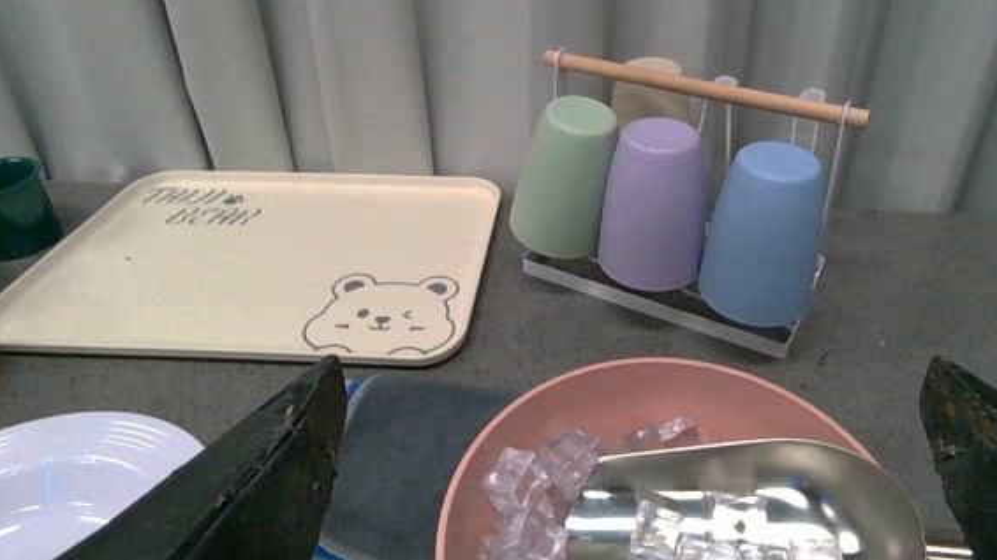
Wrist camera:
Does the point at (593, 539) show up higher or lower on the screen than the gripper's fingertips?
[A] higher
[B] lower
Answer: B
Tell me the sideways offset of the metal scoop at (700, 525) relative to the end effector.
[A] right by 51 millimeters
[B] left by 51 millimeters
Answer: A
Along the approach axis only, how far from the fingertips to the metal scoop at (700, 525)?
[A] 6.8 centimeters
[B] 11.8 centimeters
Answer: B
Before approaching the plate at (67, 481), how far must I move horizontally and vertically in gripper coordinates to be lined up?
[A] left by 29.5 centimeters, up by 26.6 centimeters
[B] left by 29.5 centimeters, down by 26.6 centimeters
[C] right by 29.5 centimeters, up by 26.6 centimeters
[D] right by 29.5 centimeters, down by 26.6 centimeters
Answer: B
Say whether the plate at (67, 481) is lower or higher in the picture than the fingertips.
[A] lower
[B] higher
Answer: A
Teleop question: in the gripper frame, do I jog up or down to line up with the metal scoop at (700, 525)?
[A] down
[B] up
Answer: A
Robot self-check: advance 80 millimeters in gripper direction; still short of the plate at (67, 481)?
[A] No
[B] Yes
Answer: B
